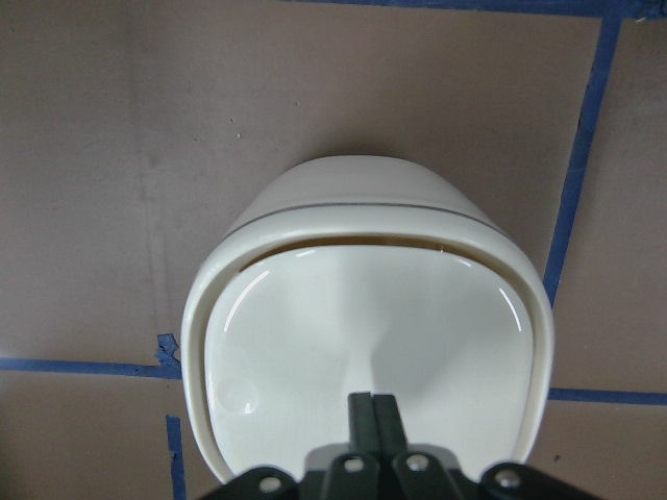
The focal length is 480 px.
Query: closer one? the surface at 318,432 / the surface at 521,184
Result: the surface at 318,432
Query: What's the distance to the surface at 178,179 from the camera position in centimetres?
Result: approx. 28.1 cm
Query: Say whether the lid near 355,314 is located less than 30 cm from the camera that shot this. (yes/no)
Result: yes
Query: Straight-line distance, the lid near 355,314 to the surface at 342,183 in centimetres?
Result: approx. 5.3 cm
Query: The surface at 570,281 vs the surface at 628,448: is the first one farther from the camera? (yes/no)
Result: no
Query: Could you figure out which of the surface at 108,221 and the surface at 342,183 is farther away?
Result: the surface at 108,221
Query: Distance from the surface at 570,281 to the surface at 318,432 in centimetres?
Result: approx. 20.0 cm
